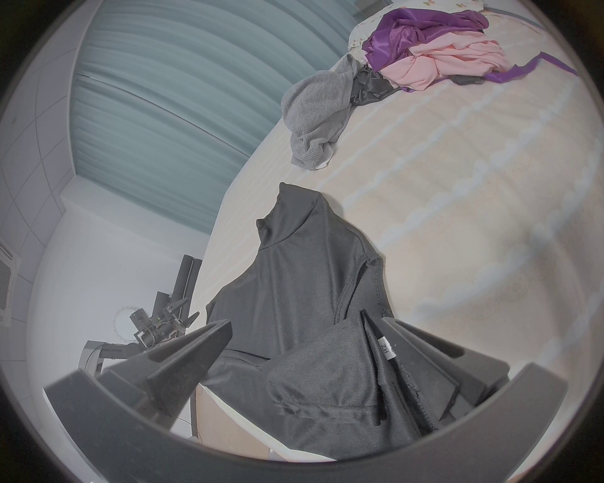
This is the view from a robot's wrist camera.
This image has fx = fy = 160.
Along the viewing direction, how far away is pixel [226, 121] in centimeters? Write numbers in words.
one hundred seventeen centimetres
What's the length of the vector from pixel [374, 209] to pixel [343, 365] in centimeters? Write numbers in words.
seventeen centimetres
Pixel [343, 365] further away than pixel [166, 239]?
no
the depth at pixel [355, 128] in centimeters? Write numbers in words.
twenty-six centimetres
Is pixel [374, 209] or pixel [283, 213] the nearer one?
pixel [374, 209]
